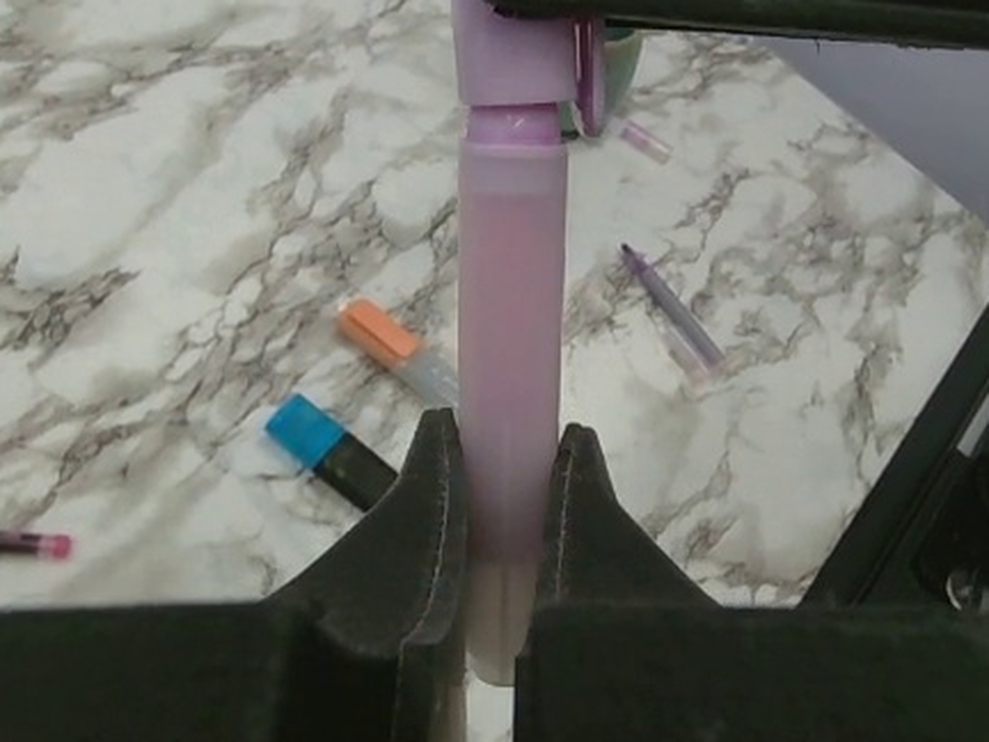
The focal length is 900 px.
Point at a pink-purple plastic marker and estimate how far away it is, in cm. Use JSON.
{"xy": [518, 67], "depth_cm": 11.1}
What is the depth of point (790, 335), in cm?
60.4
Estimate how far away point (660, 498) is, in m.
0.50
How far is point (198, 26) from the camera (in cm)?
58.3
